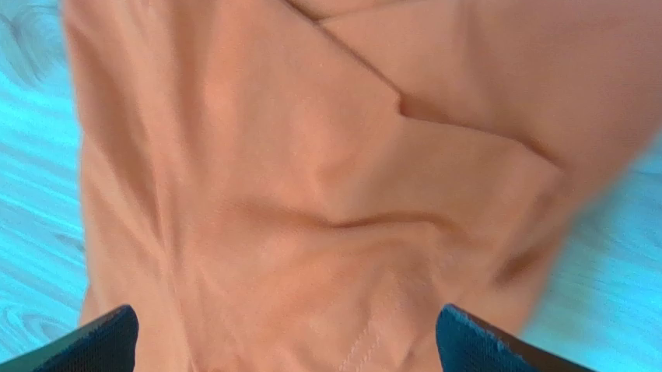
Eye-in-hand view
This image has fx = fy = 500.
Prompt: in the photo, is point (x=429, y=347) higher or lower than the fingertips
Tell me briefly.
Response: In the photo, point (x=429, y=347) appears lower than the fingertips.

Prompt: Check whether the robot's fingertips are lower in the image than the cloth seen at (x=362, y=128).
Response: Yes.

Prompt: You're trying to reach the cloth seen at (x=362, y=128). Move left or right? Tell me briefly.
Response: Hmm, right.

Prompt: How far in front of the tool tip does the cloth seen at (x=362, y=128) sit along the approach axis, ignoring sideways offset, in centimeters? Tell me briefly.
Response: Estimated 7.7 centimetres.

